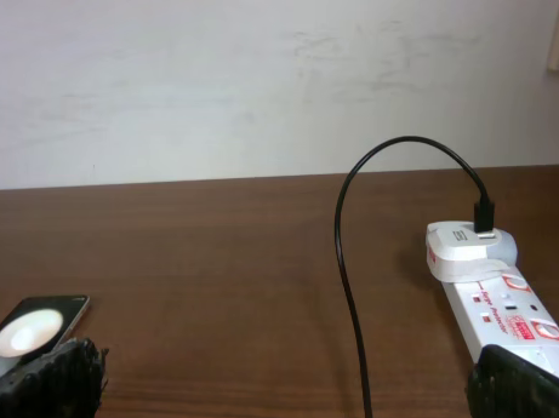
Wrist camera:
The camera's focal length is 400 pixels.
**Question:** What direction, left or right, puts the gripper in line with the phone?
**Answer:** Measured against the claw, the phone lies left.

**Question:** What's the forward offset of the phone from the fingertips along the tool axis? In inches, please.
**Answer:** Depth-wise, along the approach, the phone lies in front of the fingers by 8.5 inches.

